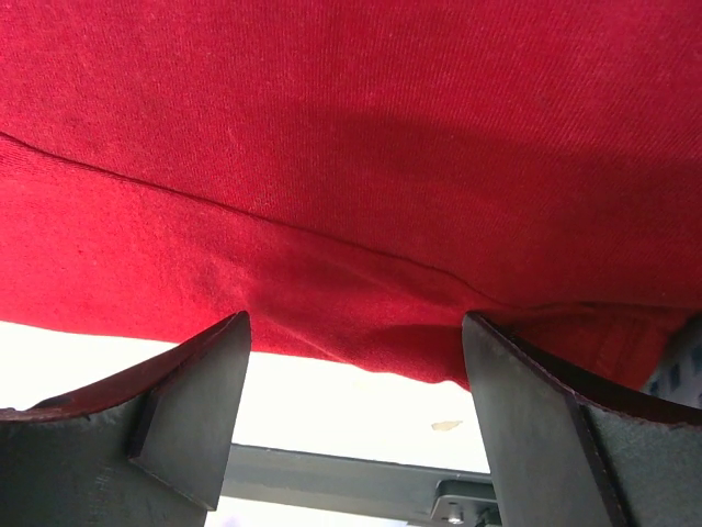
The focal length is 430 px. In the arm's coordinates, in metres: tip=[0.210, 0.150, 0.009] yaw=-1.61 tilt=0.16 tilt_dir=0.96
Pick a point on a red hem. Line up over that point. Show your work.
Red hem: pixel (351, 318)
Spot straight below the gripper: (355, 322)
Gap right in the picture ≈ -0.001 m
Gap up in the picture ≈ 0.003 m
Picture right, in the arm's axes = (cos(yaw), sin(yaw)) = (cos(-1.61), sin(-1.61)) = (-0.039, -0.999)
Picture up, in the arm's axes = (-sin(yaw), cos(yaw)) = (0.999, -0.039)
Move = gap right · picture right + gap up · picture up = -0.001 · (-0.039, -0.999) + 0.003 · (0.999, -0.039) = (0.003, 0.001) m
Target = tip + move = (0.210, 0.150) + (0.003, 0.001) = (0.213, 0.151) m
Distance to move = √(0.003² + 0.001²) = 0.003 m
Lined up before moving (within 0.02 m)? 0.003 < 0.02, so yes
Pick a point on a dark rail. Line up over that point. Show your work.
Dark rail: pixel (329, 472)
Spot straight below the gripper: (355, 322)
Gap right in the picture ≈ -0.020 m
Gap up in the picture ≈ -0.181 m
Picture right, in the arm's axes = (cos(yaw), sin(yaw)) = (cos(-1.61), sin(-1.61)) = (-0.039, -0.999)
Picture up, in the arm's axes = (-sin(yaw), cos(yaw)) = (0.999, -0.039)
Move = gap right · picture right + gap up · picture up = -0.020 · (-0.039, -0.999) + (-0.181) · (0.999, -0.039) = (-0.180, 0.027) m
Target = tip + move = (0.210, 0.150) + (-0.180, 0.027) = (0.030, 0.177) m
Distance to move = √((-0.180)² + 0.027²) = 0.182 m
Lined up before moving (within 0.02 m)? 0.182 ≥ 0.02, so no
